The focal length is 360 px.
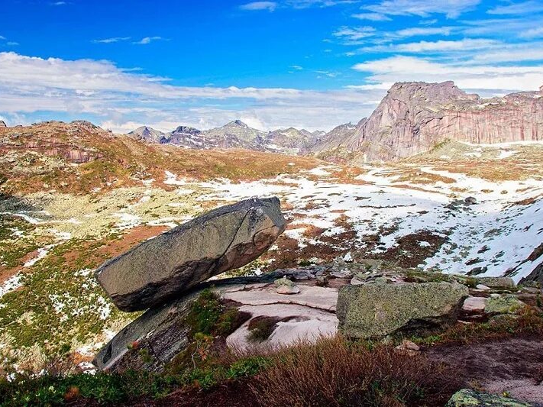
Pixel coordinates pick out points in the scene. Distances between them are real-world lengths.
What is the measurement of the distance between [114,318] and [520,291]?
26797mm

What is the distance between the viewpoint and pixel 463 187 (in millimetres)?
80113

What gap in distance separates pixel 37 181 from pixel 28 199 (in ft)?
32.7

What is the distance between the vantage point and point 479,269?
104 feet

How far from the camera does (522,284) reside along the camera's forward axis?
21.3 meters

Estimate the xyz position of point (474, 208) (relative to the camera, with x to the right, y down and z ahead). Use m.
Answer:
(33.86, 0.79, 60.35)

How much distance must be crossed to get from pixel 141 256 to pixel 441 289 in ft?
45.2

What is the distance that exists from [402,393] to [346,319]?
4921 mm

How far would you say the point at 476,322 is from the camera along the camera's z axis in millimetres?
12877

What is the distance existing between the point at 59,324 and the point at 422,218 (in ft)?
148

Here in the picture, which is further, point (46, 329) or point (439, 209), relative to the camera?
point (439, 209)

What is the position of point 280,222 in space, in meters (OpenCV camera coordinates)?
(0.50, 1.05, 19.64)

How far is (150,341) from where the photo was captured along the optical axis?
56.4 feet

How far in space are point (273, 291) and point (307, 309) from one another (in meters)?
3.50

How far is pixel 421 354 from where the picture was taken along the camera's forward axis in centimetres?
968

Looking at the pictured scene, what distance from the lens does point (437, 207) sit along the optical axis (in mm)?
58475

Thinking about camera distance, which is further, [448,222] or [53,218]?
[53,218]

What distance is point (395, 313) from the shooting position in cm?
1167

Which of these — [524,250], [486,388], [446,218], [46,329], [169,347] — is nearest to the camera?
[486,388]

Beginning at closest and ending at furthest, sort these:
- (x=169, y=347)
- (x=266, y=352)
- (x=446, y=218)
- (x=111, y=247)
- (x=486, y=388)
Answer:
(x=486, y=388), (x=266, y=352), (x=169, y=347), (x=111, y=247), (x=446, y=218)

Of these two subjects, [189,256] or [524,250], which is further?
[524,250]

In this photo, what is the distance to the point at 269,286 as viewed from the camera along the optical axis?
2048 cm

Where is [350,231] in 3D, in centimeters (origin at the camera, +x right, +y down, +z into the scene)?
(1019, 368, 4663)
